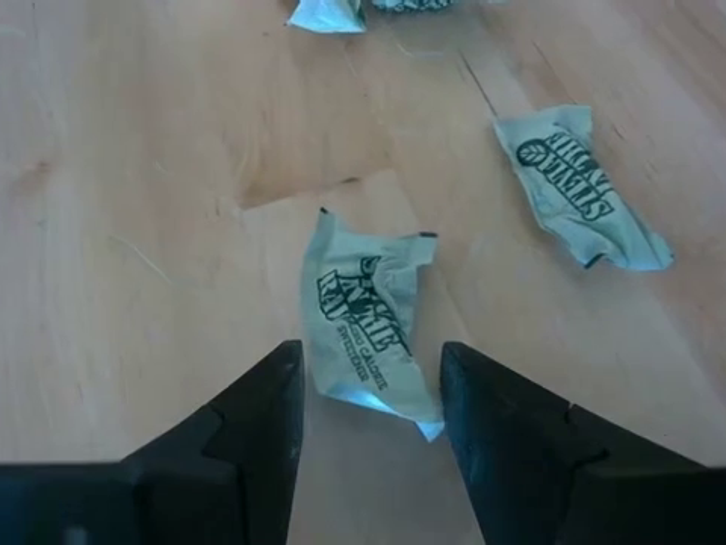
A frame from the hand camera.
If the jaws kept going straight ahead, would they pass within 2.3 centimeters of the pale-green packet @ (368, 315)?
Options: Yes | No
Yes
